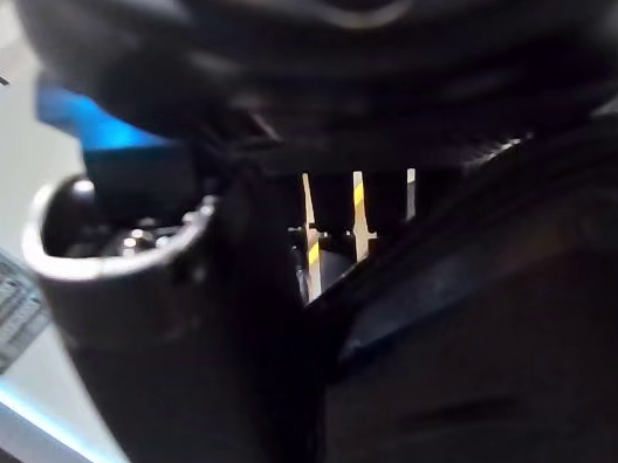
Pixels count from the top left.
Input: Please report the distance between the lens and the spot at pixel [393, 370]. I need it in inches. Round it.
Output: 3 inches
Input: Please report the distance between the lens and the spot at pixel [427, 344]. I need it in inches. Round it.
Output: 3 inches
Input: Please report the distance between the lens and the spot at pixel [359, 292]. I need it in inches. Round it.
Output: 3 inches
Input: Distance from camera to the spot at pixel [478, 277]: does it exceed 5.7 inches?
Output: No
